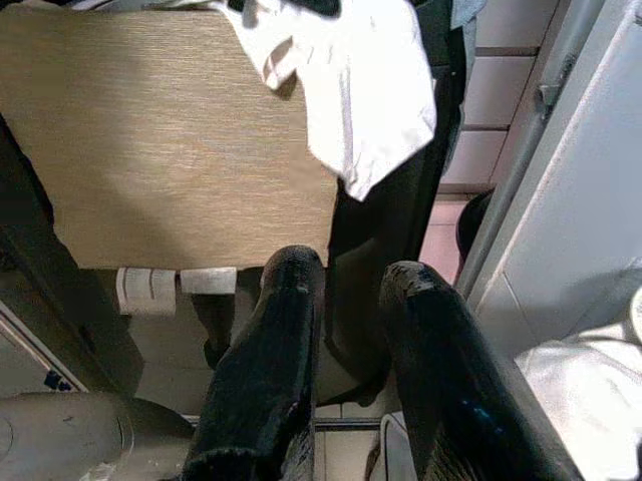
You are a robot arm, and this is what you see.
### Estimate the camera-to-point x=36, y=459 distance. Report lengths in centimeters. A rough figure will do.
31

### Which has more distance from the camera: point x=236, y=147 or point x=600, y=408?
point x=236, y=147

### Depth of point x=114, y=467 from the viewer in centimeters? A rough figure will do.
38

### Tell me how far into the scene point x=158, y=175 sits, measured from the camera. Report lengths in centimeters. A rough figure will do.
41

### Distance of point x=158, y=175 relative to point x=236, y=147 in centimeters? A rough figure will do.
9

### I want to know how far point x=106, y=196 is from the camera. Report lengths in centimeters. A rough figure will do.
43

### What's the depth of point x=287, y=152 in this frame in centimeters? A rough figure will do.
40

